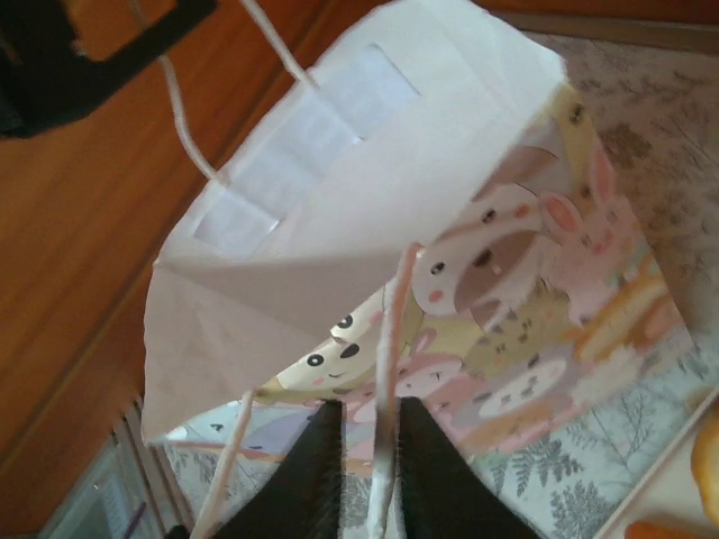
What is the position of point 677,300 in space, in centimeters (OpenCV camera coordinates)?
(24.1, 2.0, 32.9)

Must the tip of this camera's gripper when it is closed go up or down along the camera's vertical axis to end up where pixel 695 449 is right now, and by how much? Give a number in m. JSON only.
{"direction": "down", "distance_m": 0.082}

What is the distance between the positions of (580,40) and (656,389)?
1.199 ft

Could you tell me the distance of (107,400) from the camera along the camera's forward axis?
0.64m

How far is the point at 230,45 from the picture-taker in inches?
19.82

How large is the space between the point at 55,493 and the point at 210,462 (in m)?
0.33

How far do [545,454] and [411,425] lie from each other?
1.045ft

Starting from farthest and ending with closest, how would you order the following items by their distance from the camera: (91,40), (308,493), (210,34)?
(210,34) → (91,40) → (308,493)

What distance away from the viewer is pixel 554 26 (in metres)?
0.49

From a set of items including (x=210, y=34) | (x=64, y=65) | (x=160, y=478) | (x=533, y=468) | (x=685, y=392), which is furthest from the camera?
(x=160, y=478)

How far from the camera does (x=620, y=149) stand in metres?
0.40

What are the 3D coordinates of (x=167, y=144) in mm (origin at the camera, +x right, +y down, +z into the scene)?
(-228, -153, 514)

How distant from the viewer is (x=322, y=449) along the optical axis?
0.07 m

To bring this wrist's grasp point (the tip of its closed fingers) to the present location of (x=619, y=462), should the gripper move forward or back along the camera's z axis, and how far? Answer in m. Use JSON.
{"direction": "forward", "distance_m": 0.217}

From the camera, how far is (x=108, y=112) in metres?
0.46

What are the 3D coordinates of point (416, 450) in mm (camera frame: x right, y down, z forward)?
(9, 28, 68)

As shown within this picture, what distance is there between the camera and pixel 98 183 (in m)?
0.49

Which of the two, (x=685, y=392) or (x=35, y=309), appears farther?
(x=35, y=309)

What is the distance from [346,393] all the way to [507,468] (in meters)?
0.26

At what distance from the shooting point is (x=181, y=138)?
509mm

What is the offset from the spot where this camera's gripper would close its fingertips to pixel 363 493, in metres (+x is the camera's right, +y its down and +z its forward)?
(0.000, 0.176, 0.317)

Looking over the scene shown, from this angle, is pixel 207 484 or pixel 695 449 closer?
pixel 695 449

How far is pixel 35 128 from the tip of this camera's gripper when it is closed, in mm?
132

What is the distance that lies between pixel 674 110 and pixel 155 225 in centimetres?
56.8

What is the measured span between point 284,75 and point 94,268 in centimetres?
33.8

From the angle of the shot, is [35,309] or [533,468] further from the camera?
[35,309]

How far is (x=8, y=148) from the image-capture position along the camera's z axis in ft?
1.39
